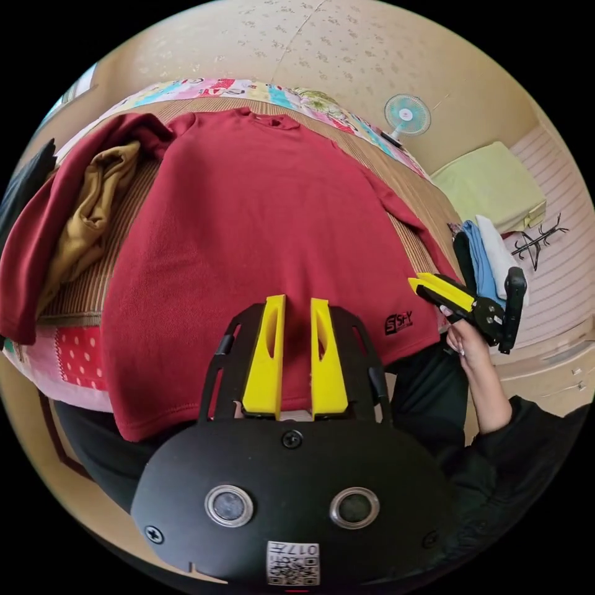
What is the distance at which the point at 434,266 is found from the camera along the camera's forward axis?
427 mm

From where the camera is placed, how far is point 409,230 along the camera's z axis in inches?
16.30

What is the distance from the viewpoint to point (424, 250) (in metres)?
0.425
